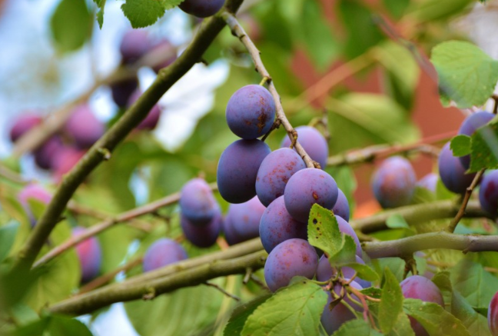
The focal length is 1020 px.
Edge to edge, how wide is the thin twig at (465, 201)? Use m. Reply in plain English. Side to side, the width of the thin twig at (465, 201) is about 0.003 meters.
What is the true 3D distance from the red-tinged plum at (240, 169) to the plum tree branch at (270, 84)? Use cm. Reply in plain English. The actual distance between the red-tinged plum at (240, 169) and the plum tree branch at (270, 84) is close to 5.0 centimeters.
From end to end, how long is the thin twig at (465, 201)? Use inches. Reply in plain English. The longest side of the thin twig at (465, 201) is approximately 1.5 inches.
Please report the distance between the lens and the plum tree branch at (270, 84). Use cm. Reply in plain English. The distance from the camera to the plum tree branch at (270, 84) is 56.3 centimeters.
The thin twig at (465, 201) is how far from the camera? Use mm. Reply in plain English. Looking through the camera, the thin twig at (465, 201) is about 560 millimeters away.
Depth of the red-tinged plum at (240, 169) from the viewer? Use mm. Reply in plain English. From the viewpoint of this photo, the red-tinged plum at (240, 169) is 559 millimeters away.
